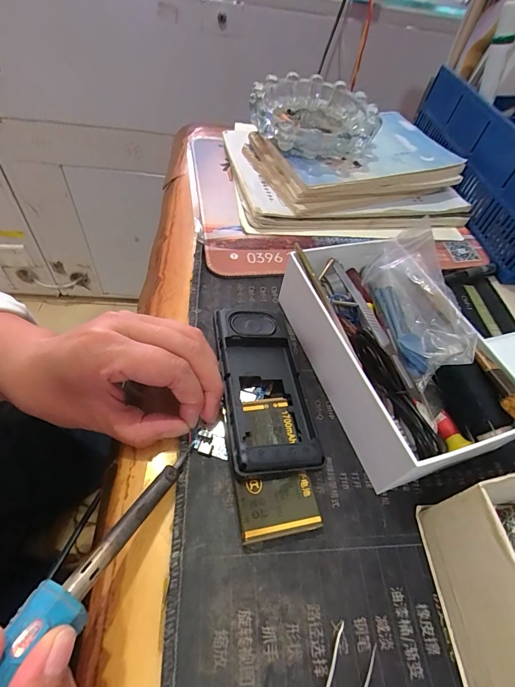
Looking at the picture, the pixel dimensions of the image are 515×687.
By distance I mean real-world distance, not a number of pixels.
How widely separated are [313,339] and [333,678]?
0.184 m

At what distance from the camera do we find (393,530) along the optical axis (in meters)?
0.202

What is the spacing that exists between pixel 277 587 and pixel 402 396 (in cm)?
12.6

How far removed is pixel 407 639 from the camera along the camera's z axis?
0.569 ft

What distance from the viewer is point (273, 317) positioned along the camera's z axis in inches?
10.57

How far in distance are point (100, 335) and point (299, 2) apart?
810mm

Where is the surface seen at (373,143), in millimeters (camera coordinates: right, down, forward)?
(129, -222, 389)

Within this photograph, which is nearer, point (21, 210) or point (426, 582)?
point (426, 582)

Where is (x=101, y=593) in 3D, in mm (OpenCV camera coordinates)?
(-79, 126, 177)

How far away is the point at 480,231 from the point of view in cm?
38.8

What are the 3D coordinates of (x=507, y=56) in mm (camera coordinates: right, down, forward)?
(274, -314, 384)

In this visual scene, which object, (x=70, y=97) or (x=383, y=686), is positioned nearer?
(x=383, y=686)

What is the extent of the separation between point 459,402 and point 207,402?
163mm

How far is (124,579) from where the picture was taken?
17.9 cm

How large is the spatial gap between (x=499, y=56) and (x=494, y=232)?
0.645 ft

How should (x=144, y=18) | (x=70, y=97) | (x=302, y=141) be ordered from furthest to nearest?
(x=70, y=97)
(x=144, y=18)
(x=302, y=141)

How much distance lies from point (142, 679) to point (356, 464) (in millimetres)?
151

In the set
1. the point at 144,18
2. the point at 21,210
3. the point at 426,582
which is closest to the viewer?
the point at 426,582

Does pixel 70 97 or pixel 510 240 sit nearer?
pixel 510 240

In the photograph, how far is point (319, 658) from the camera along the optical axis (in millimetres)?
165

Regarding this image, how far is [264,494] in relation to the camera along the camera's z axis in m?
0.196

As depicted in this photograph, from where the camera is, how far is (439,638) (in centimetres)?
17.5

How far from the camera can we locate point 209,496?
203 millimetres
